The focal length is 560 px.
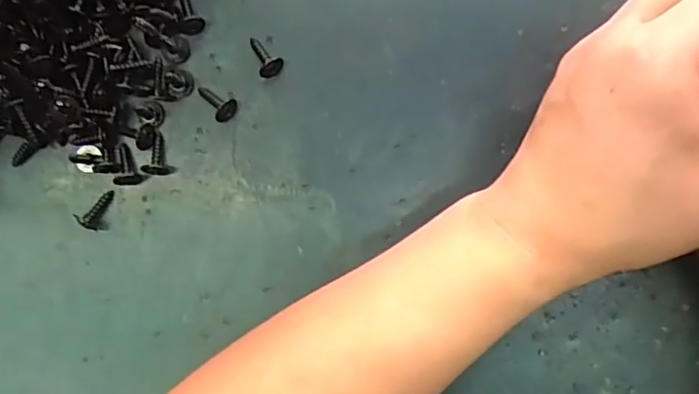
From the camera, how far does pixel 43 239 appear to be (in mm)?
282

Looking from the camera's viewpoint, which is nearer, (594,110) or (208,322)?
(594,110)

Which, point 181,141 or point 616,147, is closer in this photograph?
point 616,147

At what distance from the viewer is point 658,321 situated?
0.293 m

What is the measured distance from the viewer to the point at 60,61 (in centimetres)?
26.4

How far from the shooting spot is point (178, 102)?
281mm

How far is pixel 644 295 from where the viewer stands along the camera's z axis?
11.50 inches

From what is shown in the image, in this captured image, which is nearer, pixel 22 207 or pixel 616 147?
pixel 616 147

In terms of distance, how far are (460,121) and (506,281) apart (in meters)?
0.100

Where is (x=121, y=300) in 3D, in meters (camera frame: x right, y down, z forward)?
(-0.115, 0.052, 0.283)

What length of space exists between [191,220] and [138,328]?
60mm

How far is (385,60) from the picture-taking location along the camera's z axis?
28.2cm

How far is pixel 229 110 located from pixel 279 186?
0.146 ft

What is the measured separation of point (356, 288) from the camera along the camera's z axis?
0.231 m

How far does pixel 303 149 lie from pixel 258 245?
5.3cm

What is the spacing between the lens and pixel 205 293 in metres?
0.285

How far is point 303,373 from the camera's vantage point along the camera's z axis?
216 millimetres

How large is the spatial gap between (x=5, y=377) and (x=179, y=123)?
155 mm

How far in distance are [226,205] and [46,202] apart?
90mm

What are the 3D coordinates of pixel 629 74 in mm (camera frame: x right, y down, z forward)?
(95, -42, 192)

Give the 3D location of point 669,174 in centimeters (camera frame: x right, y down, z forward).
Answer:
(10.9, -0.8, 19.2)
